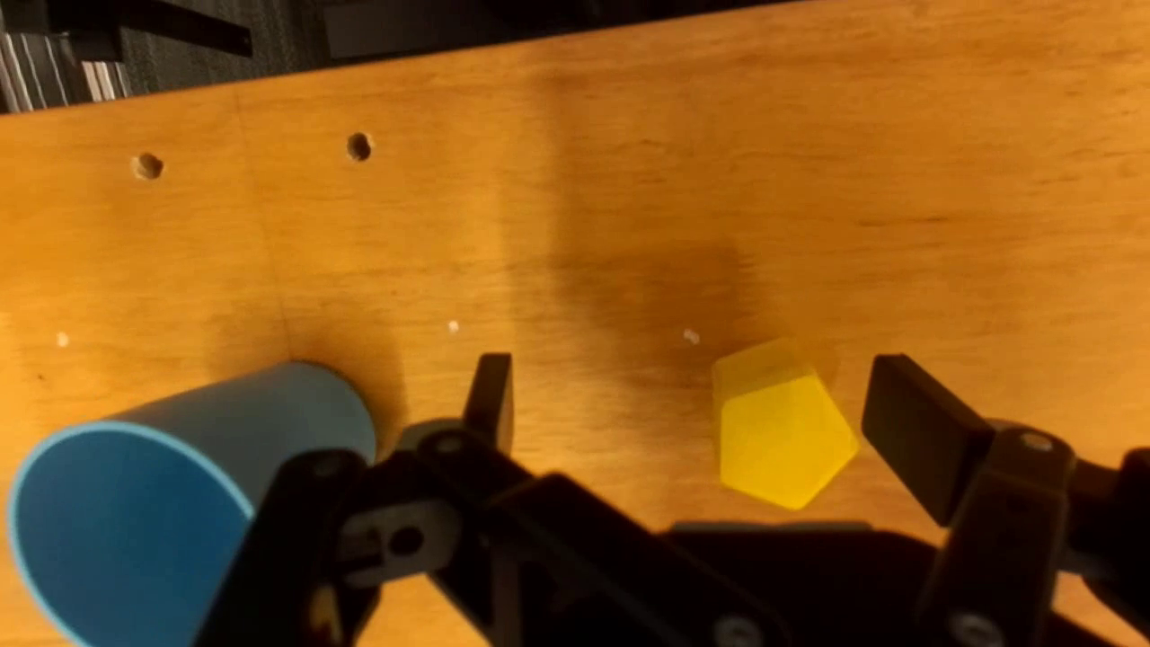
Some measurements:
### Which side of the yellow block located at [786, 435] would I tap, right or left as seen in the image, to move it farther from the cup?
left

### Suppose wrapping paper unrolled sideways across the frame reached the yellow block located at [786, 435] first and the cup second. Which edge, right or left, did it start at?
right

